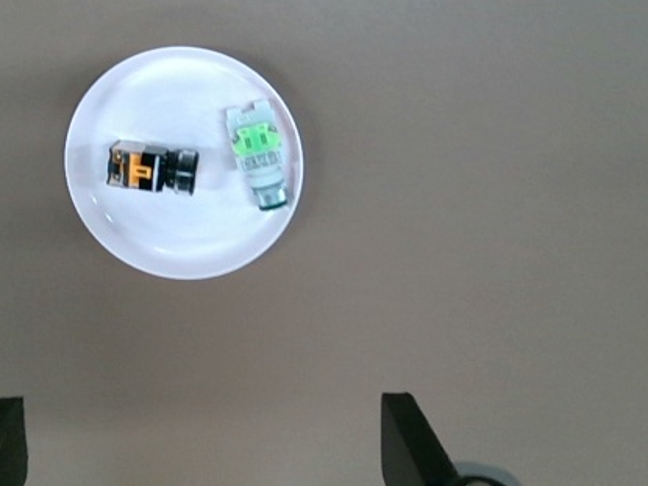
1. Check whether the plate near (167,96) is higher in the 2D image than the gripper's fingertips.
Yes.
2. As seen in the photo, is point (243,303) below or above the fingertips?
Above.
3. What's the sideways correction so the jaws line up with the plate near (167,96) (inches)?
Left by 1.7 inches.
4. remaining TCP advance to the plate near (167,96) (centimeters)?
31.6 centimeters.
